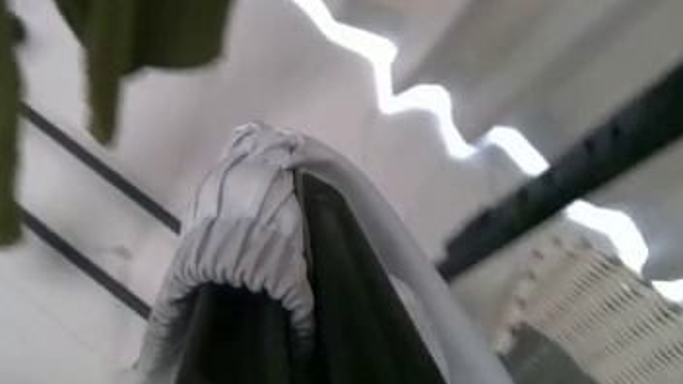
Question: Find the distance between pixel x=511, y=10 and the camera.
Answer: 43.5 inches.

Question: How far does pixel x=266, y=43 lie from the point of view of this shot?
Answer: 48.4 inches.

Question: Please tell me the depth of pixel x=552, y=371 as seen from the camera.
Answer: 30.6 inches.

